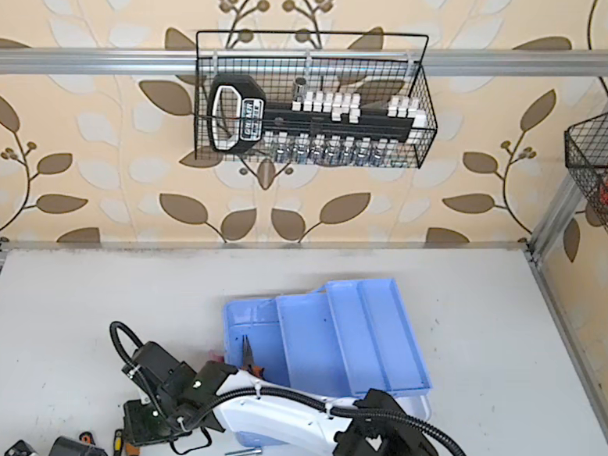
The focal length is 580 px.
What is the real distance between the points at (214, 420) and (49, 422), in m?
0.394
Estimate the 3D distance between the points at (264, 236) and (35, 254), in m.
0.493
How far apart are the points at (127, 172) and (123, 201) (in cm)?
7.9
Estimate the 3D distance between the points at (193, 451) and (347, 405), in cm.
28.7
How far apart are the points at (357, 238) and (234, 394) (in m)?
0.702
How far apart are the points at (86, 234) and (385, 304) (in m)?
0.654
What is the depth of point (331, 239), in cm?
126.0
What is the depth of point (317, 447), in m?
0.609
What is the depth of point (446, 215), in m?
1.201
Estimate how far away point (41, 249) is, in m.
1.232
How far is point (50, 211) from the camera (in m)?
1.198
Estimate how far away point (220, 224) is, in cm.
123.1
